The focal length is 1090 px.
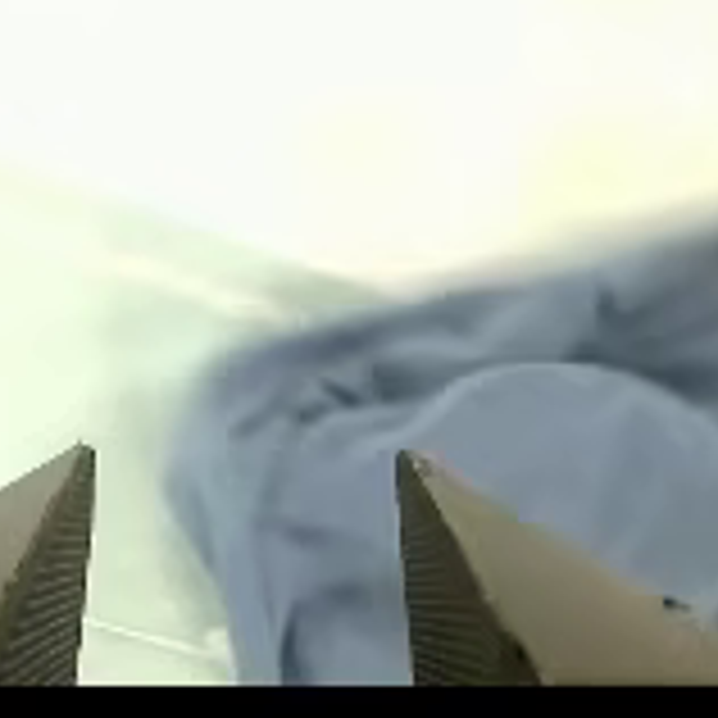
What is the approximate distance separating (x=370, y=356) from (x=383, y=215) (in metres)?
0.05

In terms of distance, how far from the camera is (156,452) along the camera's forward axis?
345mm

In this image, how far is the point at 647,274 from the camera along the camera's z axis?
15.79 inches

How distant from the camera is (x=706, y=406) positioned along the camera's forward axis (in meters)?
0.41

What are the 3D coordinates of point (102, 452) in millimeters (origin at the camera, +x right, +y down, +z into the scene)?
(-81, 29, 340)

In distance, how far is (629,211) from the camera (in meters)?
0.40

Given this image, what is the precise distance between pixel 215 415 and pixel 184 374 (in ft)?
0.06

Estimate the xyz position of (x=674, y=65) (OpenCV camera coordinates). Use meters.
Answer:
(0.112, -0.104, 0.396)

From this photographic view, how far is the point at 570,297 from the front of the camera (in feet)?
1.28

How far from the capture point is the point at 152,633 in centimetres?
35.1

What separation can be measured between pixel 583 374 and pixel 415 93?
114 millimetres

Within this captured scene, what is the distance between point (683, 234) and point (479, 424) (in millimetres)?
105

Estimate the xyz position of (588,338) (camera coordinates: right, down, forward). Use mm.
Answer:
(81, -7, 396)

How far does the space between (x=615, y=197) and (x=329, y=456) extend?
0.14m

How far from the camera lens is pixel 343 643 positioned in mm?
372

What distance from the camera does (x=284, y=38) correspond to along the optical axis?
13.71 inches

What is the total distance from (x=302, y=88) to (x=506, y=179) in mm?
79

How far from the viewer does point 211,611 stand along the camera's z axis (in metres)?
0.36
